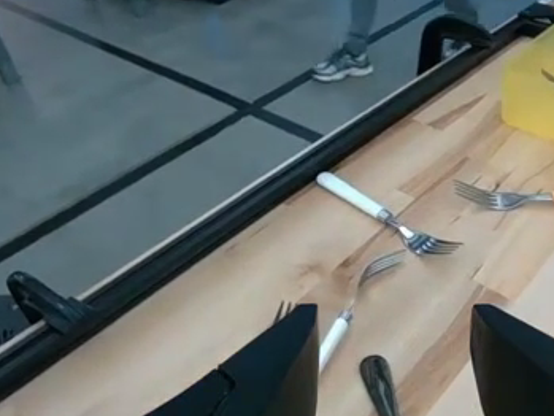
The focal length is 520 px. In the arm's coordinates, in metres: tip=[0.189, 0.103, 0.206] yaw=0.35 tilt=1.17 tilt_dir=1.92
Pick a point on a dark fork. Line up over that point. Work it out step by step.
Dark fork: pixel (389, 415)
Where the gripper would land: below the picture
Error right in the picture ≈ 0.013 m
Error up in the picture ≈ 0.095 m
Picture right, in the arm's axes = (cos(yaw), sin(yaw)) = (cos(0.35), sin(0.35)) = (0.939, 0.343)
Picture up, in the arm's axes = (-sin(yaw), cos(yaw)) = (-0.343, 0.939)
Move = error right × picture right + error up × picture up = 0.013 × (0.939, 0.343) + 0.095 × (-0.343, 0.939) = (-0.020, 0.094) m
Goal = tip + move = (0.189, 0.103) + (-0.020, 0.094) = (0.169, 0.197) m
Length of the move = √((-0.020)² + 0.094²) = 0.096 m
Lined up already (within 0.02 m)? 0.096 ≥ 0.02, so no
